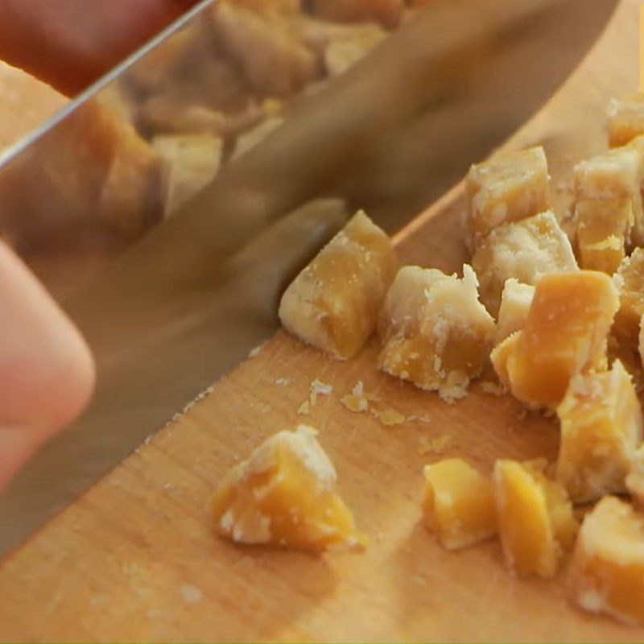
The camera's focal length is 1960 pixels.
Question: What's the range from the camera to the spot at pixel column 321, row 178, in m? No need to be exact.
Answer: 0.29 metres.

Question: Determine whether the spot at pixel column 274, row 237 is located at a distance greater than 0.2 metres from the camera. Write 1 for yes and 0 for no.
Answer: 1

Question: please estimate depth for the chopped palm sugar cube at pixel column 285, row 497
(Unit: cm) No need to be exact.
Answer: 25 centimetres.

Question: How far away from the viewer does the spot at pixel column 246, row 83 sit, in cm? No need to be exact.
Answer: 27 centimetres.

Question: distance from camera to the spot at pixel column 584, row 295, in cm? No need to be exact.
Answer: 26 centimetres.

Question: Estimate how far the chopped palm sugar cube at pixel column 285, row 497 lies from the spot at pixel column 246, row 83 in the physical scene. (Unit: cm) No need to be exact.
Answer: 6 centimetres.

